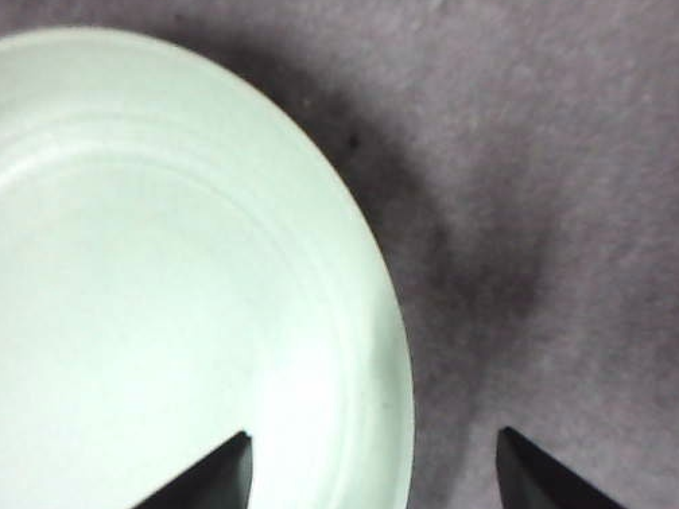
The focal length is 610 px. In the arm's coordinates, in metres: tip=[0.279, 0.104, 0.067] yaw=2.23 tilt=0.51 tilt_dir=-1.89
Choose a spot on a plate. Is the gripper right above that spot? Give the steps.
Plate: pixel (162, 282)
Spot straight below the gripper: (400, 434)
Error right in the image ≈ -0.077 m
Error up in the image ≈ 0.038 m
Image right, in the arm's axes = (cos(yaw), sin(yaw)) = (cos(2.23), sin(2.23)) = (-0.612, 0.790)
Image up, in the arm's axes = (-sin(yaw), cos(yaw)) = (-0.790, -0.612)
Move = error right * image right + error up * image up = -0.077 * (-0.612, 0.790) + 0.038 * (-0.790, -0.612) = (0.017, -0.084) m
New position = tip + move = (0.279, 0.104) + (0.017, -0.084) = (0.296, 0.020) m
Length of the move = sqrt(0.017^2 + (-0.084)^2) = 0.086 m
Lined up (within 0.02 m)? 0.086 >= 0.02, so no
